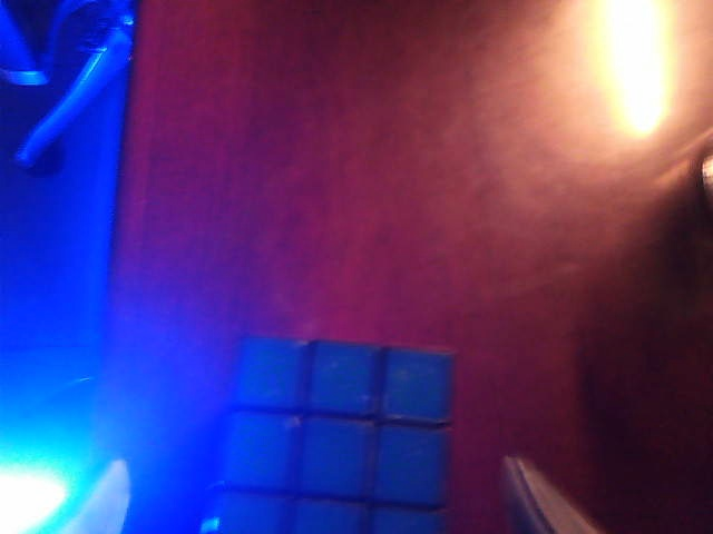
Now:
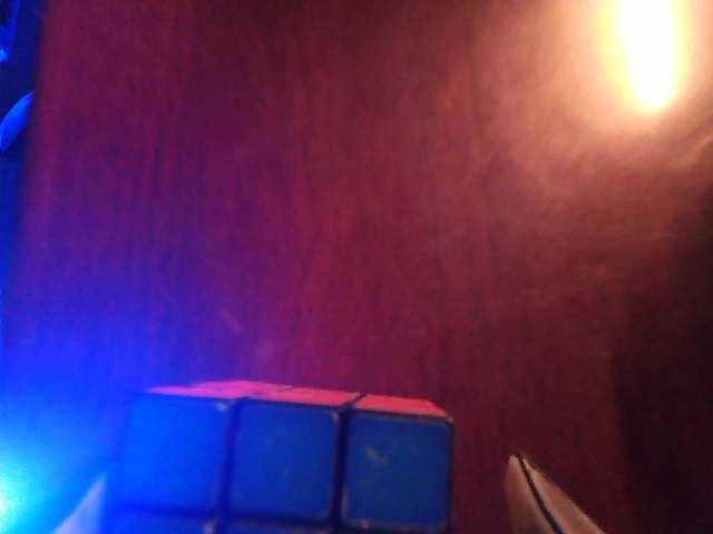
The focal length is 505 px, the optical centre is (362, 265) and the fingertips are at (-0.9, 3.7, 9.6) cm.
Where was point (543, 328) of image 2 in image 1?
[522, 311]
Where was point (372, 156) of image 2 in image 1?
[393, 177]
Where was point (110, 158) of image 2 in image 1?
[189, 176]
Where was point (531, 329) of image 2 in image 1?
[513, 312]
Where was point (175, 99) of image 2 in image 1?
[239, 131]
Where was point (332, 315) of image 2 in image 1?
[361, 300]
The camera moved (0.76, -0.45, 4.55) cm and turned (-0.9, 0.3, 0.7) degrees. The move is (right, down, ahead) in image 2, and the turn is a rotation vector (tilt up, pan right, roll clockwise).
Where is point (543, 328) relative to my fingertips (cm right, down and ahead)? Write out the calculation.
In image 1: (522, 311)
Lens distortion: small
Corrected for the turn = (522, 311) rotated by (0.9, -0.3, -0.7) degrees = (519, 301)
Shift in y = 301 - 328 = -27 px
Pixels from centre = 301 - 265 = 36 px
Depth = (focal length · move down - pixels from centre · move ahead) / shift = (505 · (-0.45) - 36 · 4.55) / (-27) = (-227.25 - 163.8) / (-27) = -391.05 / (-27) = 14.5 cm
Right of the camera = (x - centre x) · depth / focal length = (543 - 362) · 14.5 / 505 = 5.2 cm
Down from the camera = (y - centre y) · depth / focal length = (328 - 265) · 14.5 / 505 = 1.8 cm
Offset = (right, down, depth) - fingertips = (5.2, 1.8, 14.5) - (-0.9, 3.7, 9.6) = (6.1, -1.9, 4.9) cm
Between the fingers? no
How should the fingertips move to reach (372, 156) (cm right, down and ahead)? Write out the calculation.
In image 1: (393, 177)
Lens distortion: small
Corrected for the turn = (393, 177) rotated by (0.9, -0.3, -0.7) degrees = (389, 168)
Shift in x = 389 - 372 = 17 px
Pixels from centre = 389 - 362 = 27 px
Depth = (focal length · move right - pixels from centre · move ahead) / shift = (505 · 0.76 - 27 · 4.55) / 17 = (383.8 - 122.85) / 17 = 260.95 / 17 = 15.3 cm
Right of the camera = (x - centre x) · depth / focal length = (372 - 362) · 15.3 / 505 = 0.3 cm
Down from the camera = (y - centre y) · depth / focal length = (156 - 265) · 15.3 / 505 = -3.3 cm
Offset = (right, down, depth) - fingertips = (0.3, -3.3, 15.3) - (-0.9, 3.7, 9.6) = (1.2, -7.0, 5.7) cm
Between the fingers? no
